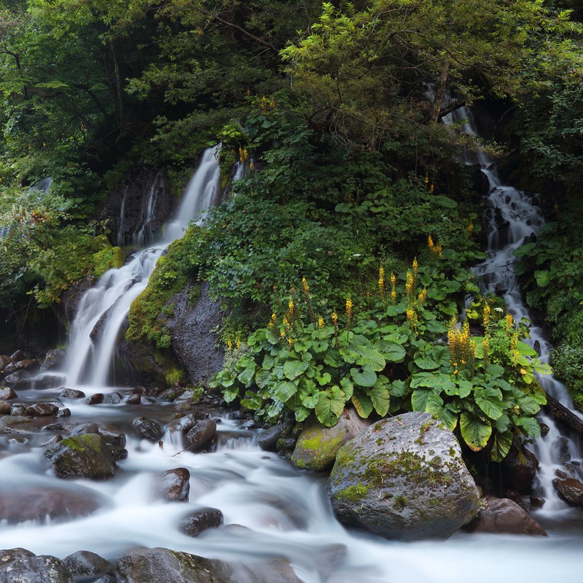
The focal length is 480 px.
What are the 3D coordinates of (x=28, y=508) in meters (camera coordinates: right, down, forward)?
(-2.21, 1.82, 4.00)

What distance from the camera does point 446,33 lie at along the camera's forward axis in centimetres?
706

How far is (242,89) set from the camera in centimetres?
955

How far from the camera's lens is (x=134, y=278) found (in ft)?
31.4

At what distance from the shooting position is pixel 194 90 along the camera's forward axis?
9164 mm

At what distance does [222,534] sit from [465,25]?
24.4 ft

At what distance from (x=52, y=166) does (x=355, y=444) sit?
11.5 meters

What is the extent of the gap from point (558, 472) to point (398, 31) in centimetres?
591

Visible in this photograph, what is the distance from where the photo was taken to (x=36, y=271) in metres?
9.88

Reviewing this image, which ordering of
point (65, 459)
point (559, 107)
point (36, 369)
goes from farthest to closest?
point (36, 369)
point (559, 107)
point (65, 459)

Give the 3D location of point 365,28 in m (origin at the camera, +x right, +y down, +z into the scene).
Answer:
(1.02, -3.59, 6.52)

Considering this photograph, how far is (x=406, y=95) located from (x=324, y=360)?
22.7ft

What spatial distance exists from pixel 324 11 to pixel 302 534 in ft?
22.5

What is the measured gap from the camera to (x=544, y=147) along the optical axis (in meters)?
7.88

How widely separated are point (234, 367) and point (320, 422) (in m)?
1.68

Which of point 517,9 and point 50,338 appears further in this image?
point 50,338

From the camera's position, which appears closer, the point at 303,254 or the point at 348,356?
the point at 348,356

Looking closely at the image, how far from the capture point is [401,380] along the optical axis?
5480 millimetres

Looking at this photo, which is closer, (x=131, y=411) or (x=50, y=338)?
(x=131, y=411)

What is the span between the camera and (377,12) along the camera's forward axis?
647 centimetres

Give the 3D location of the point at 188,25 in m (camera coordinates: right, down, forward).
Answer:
(-2.39, -6.18, 11.09)

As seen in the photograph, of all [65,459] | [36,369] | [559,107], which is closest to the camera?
[65,459]

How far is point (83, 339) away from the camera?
9.10 m
